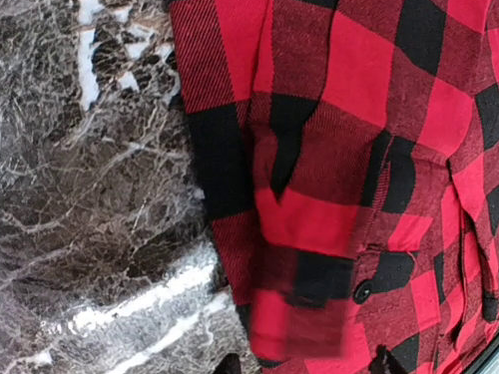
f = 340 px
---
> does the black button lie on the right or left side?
right
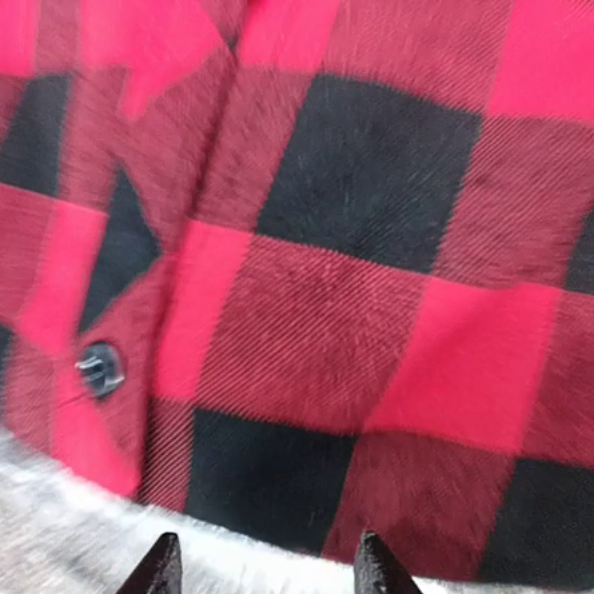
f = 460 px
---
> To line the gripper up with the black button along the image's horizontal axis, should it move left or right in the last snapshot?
left
